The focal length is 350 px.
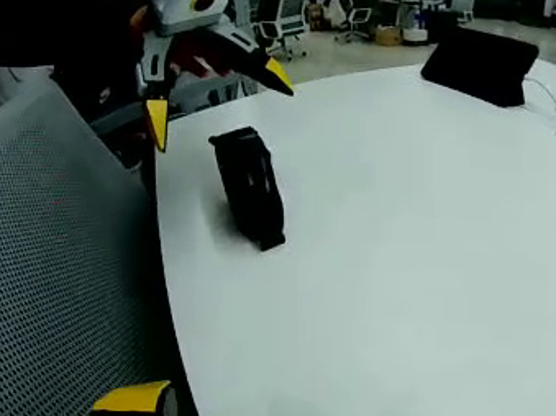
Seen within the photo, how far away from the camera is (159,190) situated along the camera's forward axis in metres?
0.440

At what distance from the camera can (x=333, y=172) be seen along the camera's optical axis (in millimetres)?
400

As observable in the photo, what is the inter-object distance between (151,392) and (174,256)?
238mm

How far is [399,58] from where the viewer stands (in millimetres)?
3695

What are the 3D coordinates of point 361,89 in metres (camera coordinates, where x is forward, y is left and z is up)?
(0.639, -0.154, 0.234)

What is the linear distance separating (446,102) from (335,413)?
54.5 centimetres

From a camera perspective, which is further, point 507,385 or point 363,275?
point 363,275

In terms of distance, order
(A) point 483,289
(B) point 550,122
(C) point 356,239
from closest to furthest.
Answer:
(A) point 483,289 → (C) point 356,239 → (B) point 550,122

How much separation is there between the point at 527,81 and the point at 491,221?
2.025 feet

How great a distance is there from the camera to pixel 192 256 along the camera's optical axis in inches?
12.77

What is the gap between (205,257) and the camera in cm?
31.9

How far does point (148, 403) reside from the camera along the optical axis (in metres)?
0.090

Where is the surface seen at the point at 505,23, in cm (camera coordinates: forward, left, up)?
(468.7, -386.1, 351.6)

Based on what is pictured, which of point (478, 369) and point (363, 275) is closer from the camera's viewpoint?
point (478, 369)

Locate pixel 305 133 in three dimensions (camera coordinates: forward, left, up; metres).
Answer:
(0.499, -0.038, 0.108)

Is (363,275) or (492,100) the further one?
(492,100)

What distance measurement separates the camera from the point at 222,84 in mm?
1166

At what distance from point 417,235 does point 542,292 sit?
0.122 m

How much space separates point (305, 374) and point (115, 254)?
0.665 feet

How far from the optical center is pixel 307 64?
3768 mm

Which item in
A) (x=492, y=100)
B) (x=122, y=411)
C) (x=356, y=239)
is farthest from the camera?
(x=492, y=100)

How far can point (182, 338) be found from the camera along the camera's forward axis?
0.250 m

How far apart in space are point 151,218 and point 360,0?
5501mm
